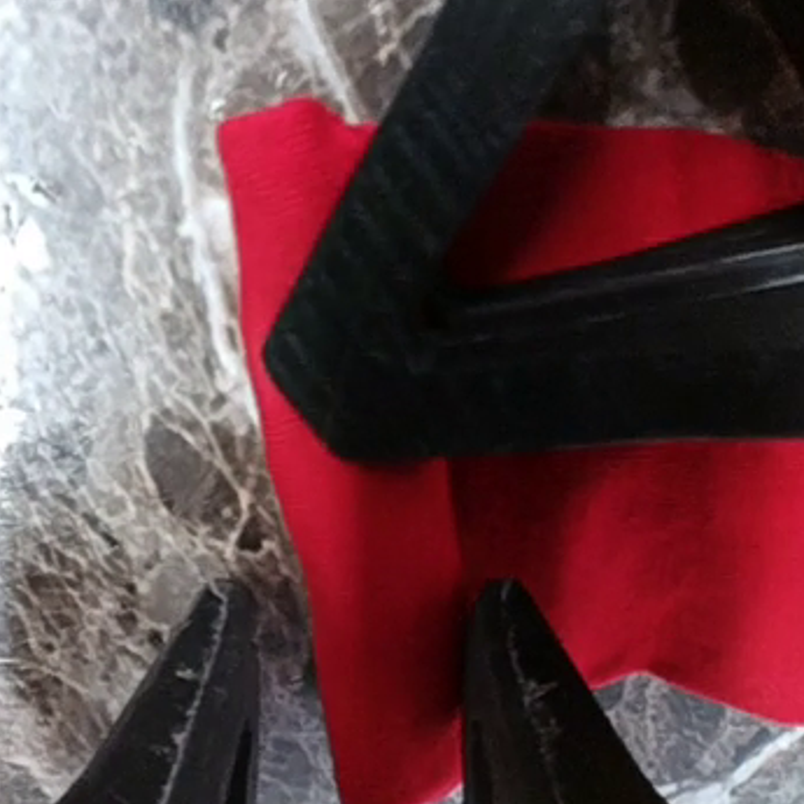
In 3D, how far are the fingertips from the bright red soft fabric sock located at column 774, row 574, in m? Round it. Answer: 0.06 m
